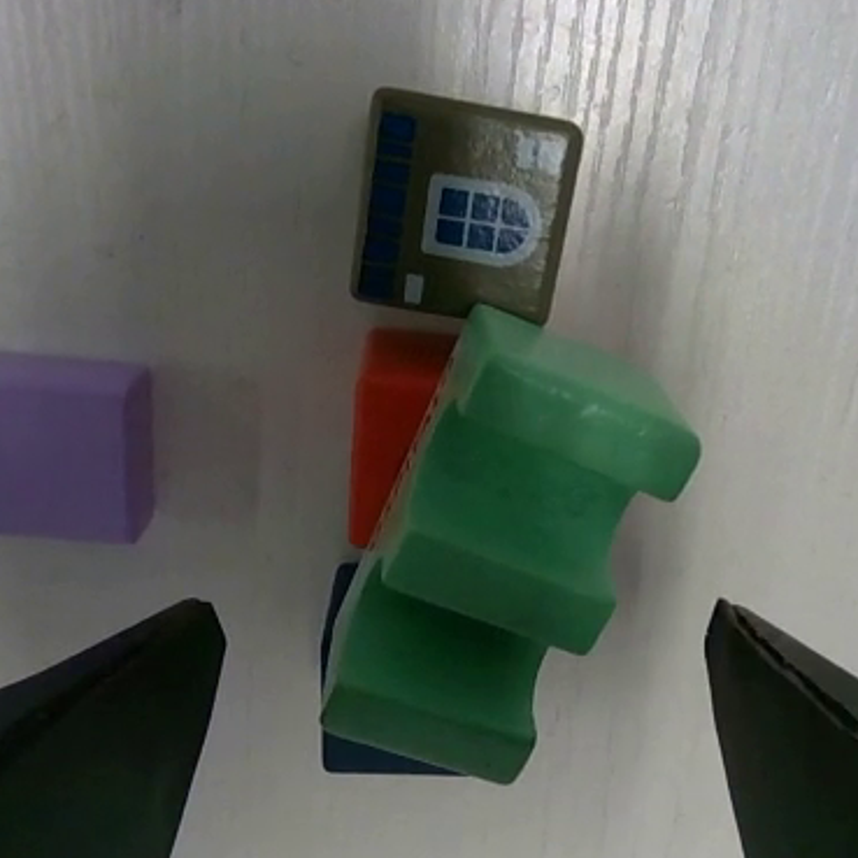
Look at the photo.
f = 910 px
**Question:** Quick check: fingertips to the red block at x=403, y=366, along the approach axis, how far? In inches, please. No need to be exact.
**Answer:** 1

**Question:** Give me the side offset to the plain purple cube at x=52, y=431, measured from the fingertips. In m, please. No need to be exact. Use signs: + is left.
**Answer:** 0.07

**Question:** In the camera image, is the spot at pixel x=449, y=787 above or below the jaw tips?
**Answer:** below

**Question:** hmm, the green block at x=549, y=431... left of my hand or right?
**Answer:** right

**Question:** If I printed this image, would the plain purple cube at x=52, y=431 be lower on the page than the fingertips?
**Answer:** no

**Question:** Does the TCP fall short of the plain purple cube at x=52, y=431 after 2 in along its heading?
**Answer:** no

